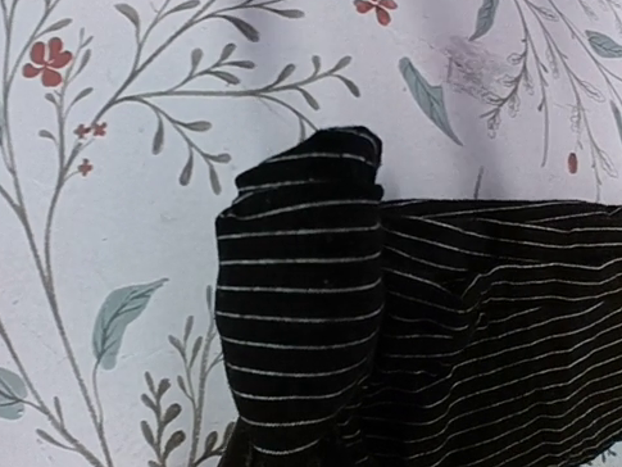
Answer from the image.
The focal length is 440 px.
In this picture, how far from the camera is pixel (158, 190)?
Approx. 108 mm.
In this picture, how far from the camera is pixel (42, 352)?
Approx. 97 mm.
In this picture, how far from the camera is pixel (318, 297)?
Approx. 73 mm.
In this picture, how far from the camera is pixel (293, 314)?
Approx. 72 mm.
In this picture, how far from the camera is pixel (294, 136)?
Approx. 117 mm.
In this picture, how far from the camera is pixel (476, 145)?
Approx. 131 mm.
